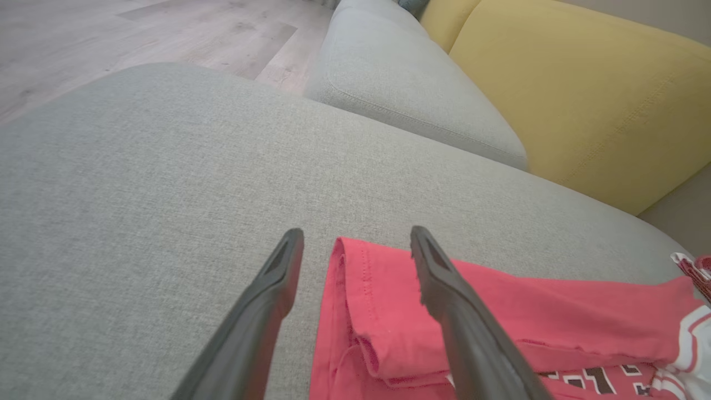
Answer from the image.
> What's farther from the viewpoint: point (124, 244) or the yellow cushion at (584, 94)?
the yellow cushion at (584, 94)
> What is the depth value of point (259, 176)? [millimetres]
229 millimetres
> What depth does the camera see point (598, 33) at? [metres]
0.635 metres
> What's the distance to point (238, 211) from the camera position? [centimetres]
19.8 centimetres
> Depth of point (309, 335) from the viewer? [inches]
6.2 inches
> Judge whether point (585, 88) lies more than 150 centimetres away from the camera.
nope
